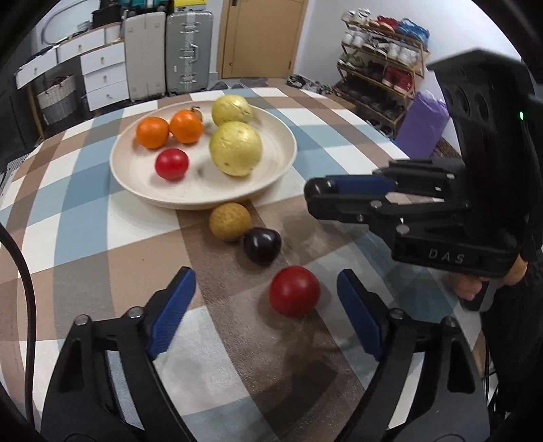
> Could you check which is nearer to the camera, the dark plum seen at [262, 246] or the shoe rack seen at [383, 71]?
dark plum
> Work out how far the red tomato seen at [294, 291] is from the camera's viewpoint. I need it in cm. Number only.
13.2
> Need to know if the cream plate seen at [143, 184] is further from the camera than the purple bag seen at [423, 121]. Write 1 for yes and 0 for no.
0
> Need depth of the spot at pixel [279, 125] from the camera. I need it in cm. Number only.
28.0
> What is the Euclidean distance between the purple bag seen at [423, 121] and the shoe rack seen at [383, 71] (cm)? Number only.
56.5
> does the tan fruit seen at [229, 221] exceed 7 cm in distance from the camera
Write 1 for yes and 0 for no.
1
